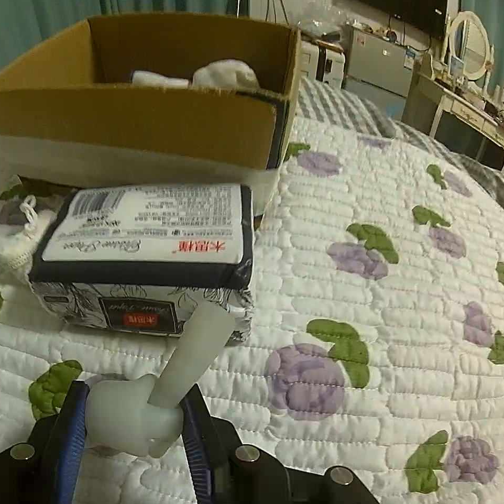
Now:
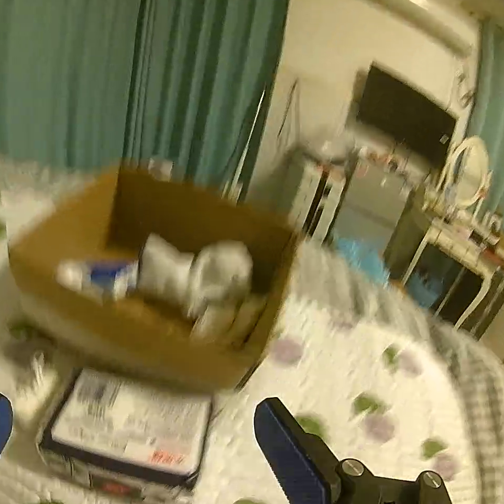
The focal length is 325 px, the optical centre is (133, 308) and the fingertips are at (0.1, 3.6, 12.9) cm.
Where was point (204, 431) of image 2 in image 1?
[243, 214]
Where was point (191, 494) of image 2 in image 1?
[245, 300]
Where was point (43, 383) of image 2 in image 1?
[38, 225]
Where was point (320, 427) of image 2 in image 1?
[384, 237]
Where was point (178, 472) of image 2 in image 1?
[220, 260]
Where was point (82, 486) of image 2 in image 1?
[98, 331]
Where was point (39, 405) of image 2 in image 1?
[33, 246]
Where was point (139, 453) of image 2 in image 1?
[160, 247]
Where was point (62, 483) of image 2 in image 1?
[74, 336]
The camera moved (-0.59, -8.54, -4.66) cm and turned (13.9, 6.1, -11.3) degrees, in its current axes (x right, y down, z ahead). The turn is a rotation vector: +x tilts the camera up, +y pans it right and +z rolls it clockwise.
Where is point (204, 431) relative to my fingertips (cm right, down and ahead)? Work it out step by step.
Match in image 1: (243, 214)
Lens distortion: too large to triangulate
Estimated depth ≈ 21.2 cm
Right of the camera ≈ 4.9 cm
Down from the camera ≈ 8.7 cm
Offset = (right, down, depth) - fingertips = (4.9, 8.7, 21.2) - (0.1, 3.6, 12.9) = (4.8, 5.1, 8.3) cm
Between the fingers? no
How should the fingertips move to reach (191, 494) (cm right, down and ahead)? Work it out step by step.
Match in image 1: (245, 300)
Lens distortion: too large to triangulate
Estimated depth ≈ 18.7 cm
Right of the camera ≈ 3.8 cm
Down from the camera ≈ 12.3 cm
Offset = (right, down, depth) - fingertips = (3.8, 12.3, 18.7) - (0.1, 3.6, 12.9) = (3.7, 8.7, 5.8) cm
Between the fingers? no
